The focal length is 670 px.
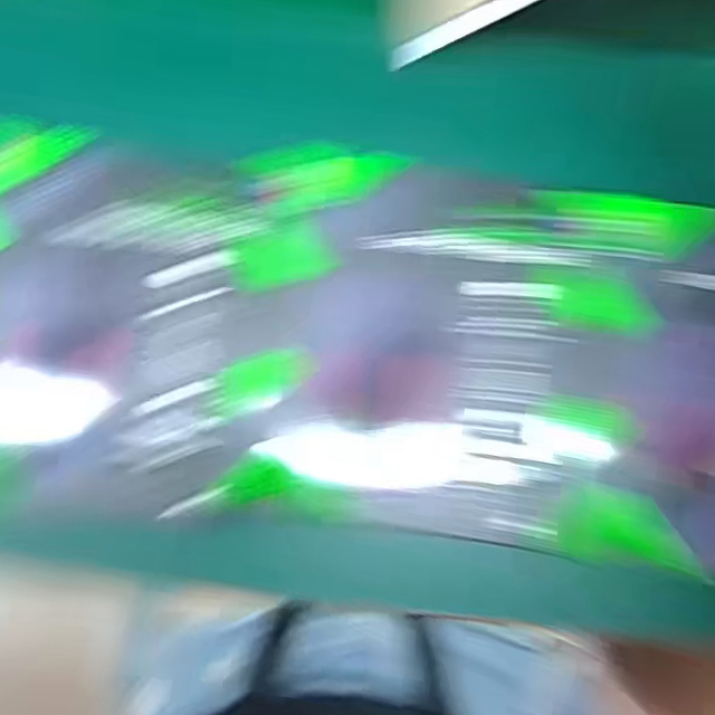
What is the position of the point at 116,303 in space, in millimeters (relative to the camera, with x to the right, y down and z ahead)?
(-123, -27, 320)

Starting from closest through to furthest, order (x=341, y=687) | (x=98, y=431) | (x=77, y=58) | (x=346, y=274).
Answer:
(x=98, y=431) → (x=346, y=274) → (x=77, y=58) → (x=341, y=687)

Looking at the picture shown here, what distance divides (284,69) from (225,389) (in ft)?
1.103

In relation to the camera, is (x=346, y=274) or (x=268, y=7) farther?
(x=268, y=7)

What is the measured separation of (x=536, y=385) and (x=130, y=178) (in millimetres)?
350

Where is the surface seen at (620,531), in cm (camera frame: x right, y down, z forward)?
(11.8, 8.1, 34.5)

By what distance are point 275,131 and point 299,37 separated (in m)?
0.076

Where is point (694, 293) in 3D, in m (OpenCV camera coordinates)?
(0.160, -0.032, 0.364)

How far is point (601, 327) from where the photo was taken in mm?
364

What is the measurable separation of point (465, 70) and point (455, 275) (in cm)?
26.1

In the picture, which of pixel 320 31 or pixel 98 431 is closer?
pixel 98 431

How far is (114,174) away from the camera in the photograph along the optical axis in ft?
1.645

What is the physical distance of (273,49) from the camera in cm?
53.3

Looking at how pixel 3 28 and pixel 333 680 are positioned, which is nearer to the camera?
pixel 3 28

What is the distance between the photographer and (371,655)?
525 mm

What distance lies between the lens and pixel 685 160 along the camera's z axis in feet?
1.561

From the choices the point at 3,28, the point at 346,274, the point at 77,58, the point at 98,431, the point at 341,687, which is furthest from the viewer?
the point at 341,687

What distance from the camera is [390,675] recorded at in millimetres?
523

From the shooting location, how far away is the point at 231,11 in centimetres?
50.9

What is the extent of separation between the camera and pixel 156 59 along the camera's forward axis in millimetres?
494

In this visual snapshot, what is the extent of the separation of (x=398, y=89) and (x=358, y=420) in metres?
0.334

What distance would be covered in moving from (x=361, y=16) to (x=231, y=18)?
0.104 m

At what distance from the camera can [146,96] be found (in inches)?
19.66
